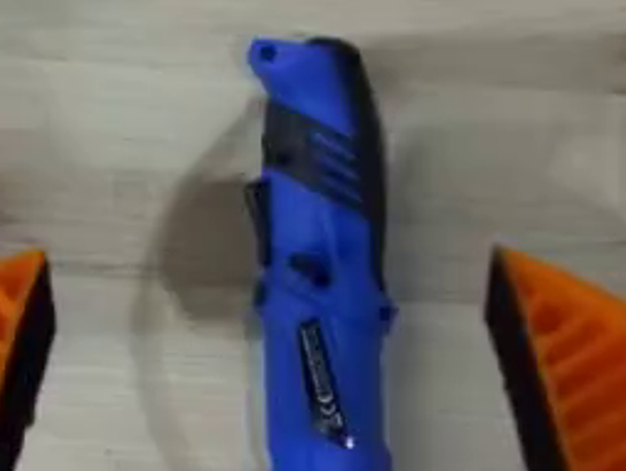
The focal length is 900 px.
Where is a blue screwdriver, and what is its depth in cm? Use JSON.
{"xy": [316, 196], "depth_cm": 34.0}
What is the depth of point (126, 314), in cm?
38.6
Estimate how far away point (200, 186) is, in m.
0.38
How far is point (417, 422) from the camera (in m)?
0.38
